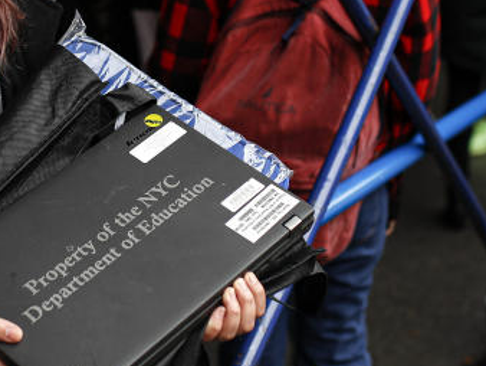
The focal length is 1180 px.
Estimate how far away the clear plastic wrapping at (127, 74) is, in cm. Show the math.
Endpoints: (65, 34), (285, 187)
Actual size: about 37.9 cm
Size in the image = sqrt((285 - 65)^2 + (187 - 34)^2) = 268 px
Depth = focal length * actual size / size in the image = 1180 * 37.9 / 268 = 166.9 cm
